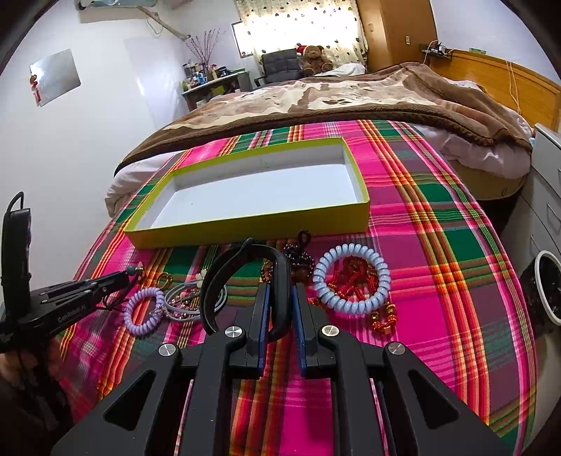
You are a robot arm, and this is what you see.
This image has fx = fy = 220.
Question: From the camera's point of view, which is nearer: pixel (x=313, y=145) or pixel (x=379, y=74)?
1: pixel (x=313, y=145) 2: pixel (x=379, y=74)
Answer: 1: pixel (x=313, y=145)

Question: As seen in the photo, which lies farther from the camera: pixel (x=121, y=117) or pixel (x=196, y=368)?
1: pixel (x=196, y=368) 2: pixel (x=121, y=117)
Answer: 2: pixel (x=121, y=117)

Question: is pixel (x=450, y=149) closer than 8 inches to the camera
1: Yes 2: No
Answer: 2: No

Question: How far does the camera sit from pixel (x=172, y=168)?
1: 16.8 inches 2: 36.2 inches 3: 7.8 inches 4: 3.6 inches
Answer: 1: 16.8 inches

Question: What's the range from the camera to pixel (x=141, y=93)?
1: 37.9 inches 2: 26.6 inches 3: 53.9 inches 4: 76.7 inches
Answer: 3: 53.9 inches

